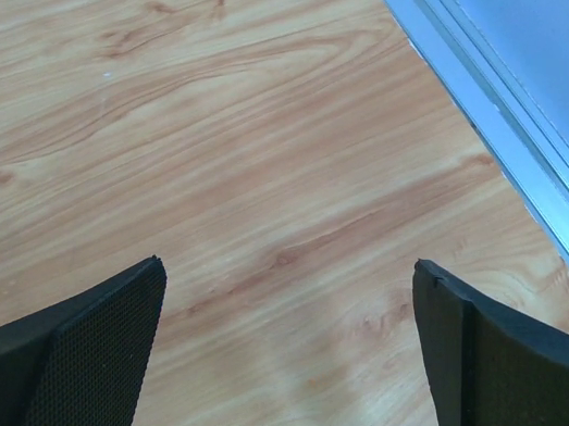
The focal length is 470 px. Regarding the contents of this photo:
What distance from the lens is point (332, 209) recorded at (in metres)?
0.266

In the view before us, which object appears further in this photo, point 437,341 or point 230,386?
point 230,386

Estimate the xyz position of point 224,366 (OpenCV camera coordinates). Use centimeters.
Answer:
(-3.0, 7.7, 23.5)

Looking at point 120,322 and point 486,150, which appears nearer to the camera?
point 120,322

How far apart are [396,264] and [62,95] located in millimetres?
216

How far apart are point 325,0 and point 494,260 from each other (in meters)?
0.201

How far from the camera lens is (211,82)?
288mm

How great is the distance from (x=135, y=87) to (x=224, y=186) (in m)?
0.083

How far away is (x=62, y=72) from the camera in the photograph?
11.15 inches

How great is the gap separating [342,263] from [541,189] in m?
0.142

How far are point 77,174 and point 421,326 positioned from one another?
0.678 ft

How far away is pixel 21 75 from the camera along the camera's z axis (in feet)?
0.921

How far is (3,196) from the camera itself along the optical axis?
25.7 centimetres

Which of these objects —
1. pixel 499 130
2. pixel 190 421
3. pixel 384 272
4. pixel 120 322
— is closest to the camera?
pixel 120 322

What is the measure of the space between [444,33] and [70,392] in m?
0.336

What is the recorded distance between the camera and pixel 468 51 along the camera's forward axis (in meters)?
0.339

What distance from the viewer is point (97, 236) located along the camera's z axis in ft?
0.829

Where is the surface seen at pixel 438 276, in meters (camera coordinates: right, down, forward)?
(0.042, 0.017, 0.124)

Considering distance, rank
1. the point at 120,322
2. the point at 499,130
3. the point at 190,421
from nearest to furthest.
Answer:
the point at 120,322 < the point at 190,421 < the point at 499,130

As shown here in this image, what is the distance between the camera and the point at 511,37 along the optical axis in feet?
1.158

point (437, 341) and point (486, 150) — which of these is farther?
point (486, 150)

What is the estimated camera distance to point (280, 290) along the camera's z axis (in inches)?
9.82

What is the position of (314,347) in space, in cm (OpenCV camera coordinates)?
(1.6, 6.9, 24.1)
